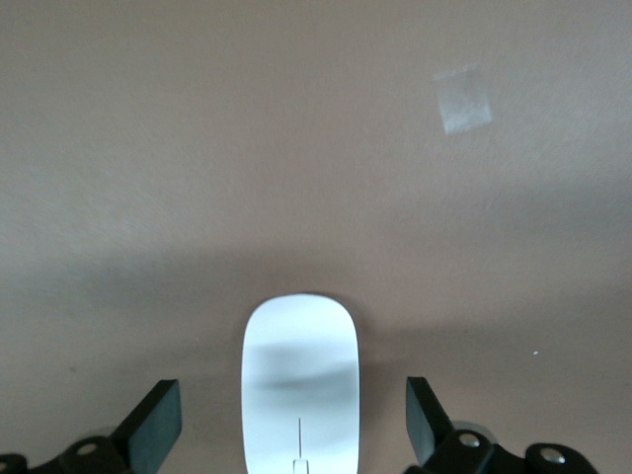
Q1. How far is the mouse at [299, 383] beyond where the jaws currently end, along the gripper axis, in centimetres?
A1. 3

